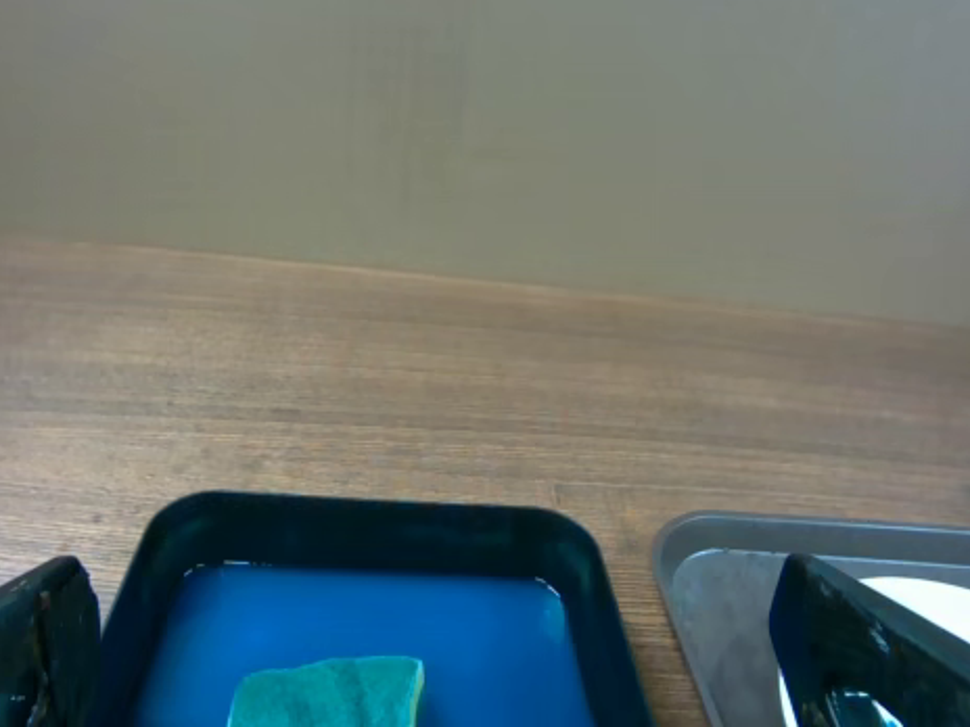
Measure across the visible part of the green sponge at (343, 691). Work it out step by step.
Actual span ≈ 6.4 cm
Opposite edges: (235, 691), (423, 691)
Span in pixels = 423 - 235 = 188 px
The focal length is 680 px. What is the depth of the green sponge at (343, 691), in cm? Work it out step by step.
Distance = focal length × actual span / span in pixels = 680 × 6.4 / 188 = 23.1 cm
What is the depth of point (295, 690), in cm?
23.1
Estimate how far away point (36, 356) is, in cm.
44.9
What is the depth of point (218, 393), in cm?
43.0
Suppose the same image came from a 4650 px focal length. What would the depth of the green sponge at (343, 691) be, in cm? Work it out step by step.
Distance = focal length × actual span / span in pixels = 4650 × 6.4 / 188 = 158.3 cm
